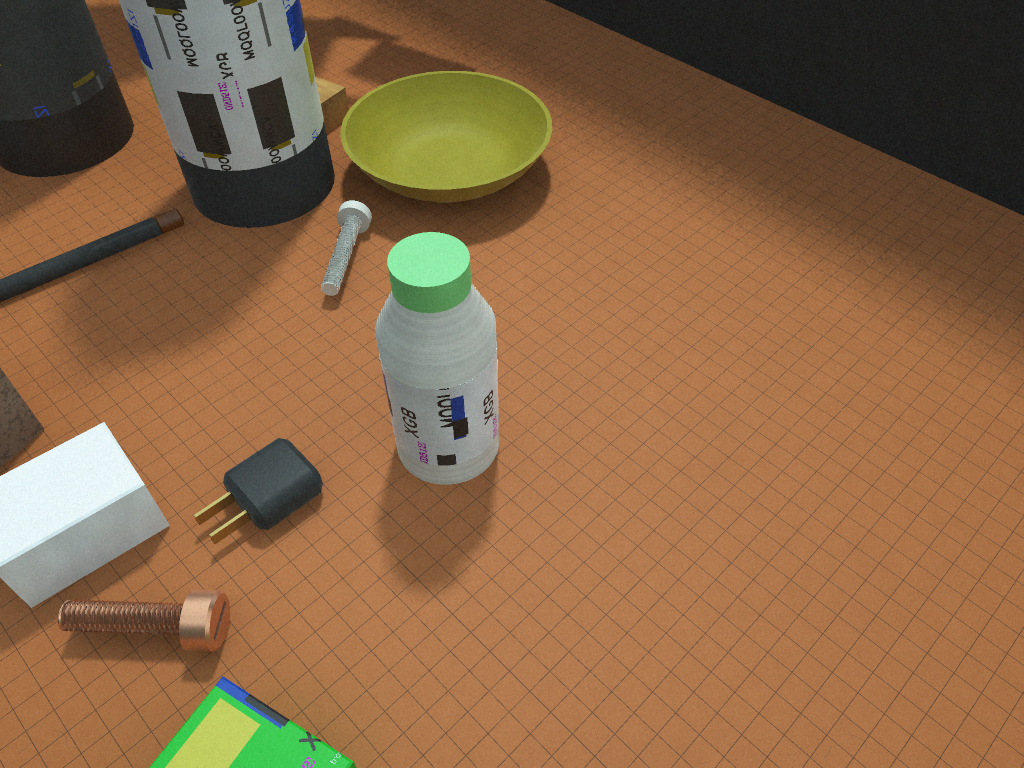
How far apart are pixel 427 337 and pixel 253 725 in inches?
5.69

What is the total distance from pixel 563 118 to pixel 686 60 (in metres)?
0.118

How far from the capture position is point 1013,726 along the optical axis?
301 millimetres

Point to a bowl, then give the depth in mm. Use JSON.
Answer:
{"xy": [446, 134], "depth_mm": 542}

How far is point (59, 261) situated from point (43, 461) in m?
0.162

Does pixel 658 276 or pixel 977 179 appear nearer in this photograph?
pixel 658 276

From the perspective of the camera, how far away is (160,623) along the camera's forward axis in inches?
12.28

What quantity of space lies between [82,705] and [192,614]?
0.054m

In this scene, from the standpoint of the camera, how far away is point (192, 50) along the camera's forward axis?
15.90 inches

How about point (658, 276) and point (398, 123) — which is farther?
point (398, 123)

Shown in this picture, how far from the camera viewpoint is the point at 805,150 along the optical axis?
536 mm

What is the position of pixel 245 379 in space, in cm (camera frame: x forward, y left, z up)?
(41.1, 13.3, 0.2)

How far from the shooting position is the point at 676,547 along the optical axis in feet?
1.145

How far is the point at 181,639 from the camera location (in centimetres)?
30.7

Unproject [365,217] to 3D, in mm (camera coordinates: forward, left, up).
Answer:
(473, 84, 95)

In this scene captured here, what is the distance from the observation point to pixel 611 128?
55.3cm

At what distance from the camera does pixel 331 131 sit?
55.2 centimetres

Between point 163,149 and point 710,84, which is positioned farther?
point 710,84

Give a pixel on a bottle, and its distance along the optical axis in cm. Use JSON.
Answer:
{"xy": [439, 361], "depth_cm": 31.0}
